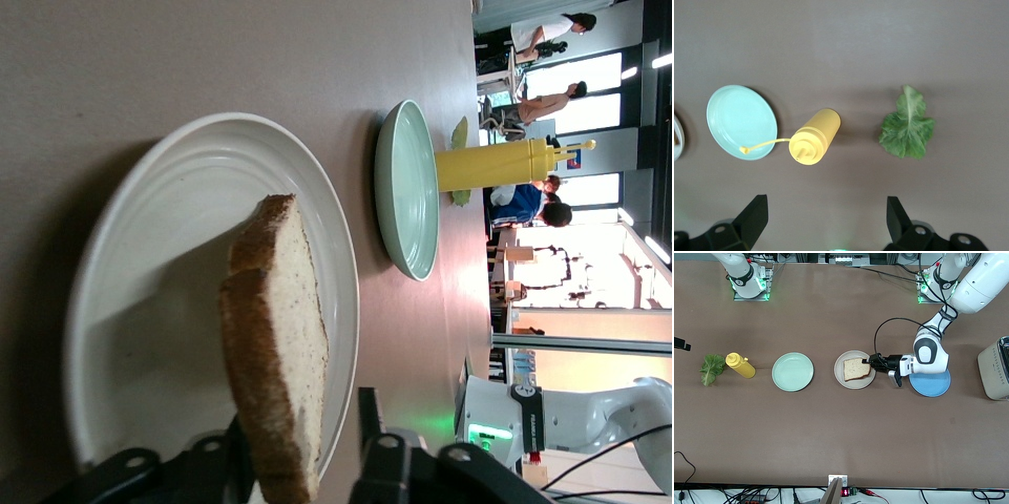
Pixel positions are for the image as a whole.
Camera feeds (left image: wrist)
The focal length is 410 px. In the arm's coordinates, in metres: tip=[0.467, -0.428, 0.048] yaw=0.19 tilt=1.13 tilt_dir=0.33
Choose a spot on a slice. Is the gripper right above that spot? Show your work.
Slice: pixel (278, 347)
Where the gripper would land: (220, 396)
Gap right in the image ~ -0.062 m (measured parallel to the ground, though from here the point appears right of the landing spot)
Gap up in the image ~ 0.037 m
Image right, in the arm's axes = (cos(yaw), sin(yaw)) = (cos(0.19), sin(0.19)) = (0.982, 0.189)
Image up, in the arm's axes = (-sin(yaw), cos(yaw)) = (-0.189, 0.982)
Move = gap right * image right + gap up * image up = -0.062 * (0.982, 0.189) + 0.037 * (-0.189, 0.982) = (-0.068, 0.025) m
Goal = tip + move = (0.467, -0.428) + (-0.068, 0.025) = (0.399, -0.403) m
Distance to move = sqrt((-0.068)**2 + 0.025**2) = 0.072 m
Lined up (within 0.02 m)? 0.072 >= 0.02, so no
